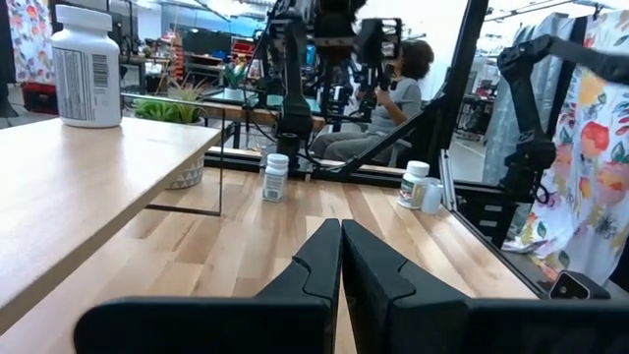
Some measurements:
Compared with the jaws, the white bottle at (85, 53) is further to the left in the image.
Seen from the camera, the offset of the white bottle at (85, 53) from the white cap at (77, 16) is 6 millimeters right, 39 millimeters down and 5 millimeters forward.
